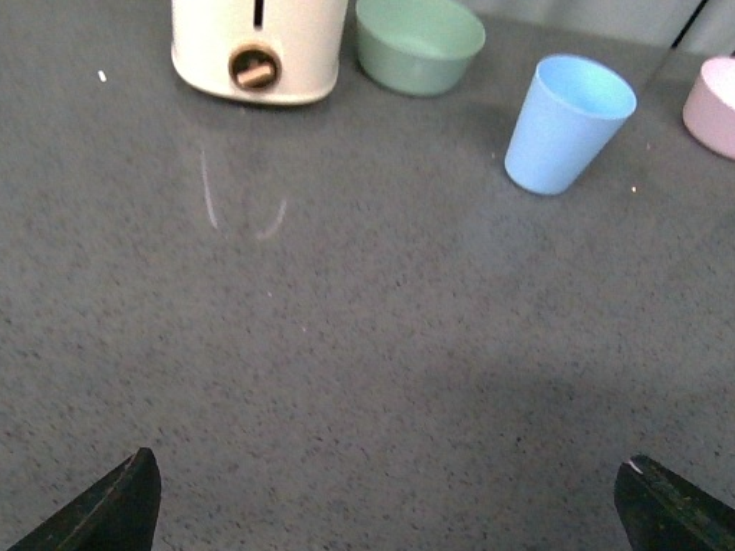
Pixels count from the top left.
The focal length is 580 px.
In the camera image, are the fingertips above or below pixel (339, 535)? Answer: above
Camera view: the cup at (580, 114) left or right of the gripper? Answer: right
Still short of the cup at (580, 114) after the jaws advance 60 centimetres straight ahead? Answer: no
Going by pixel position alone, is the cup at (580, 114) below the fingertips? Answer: no
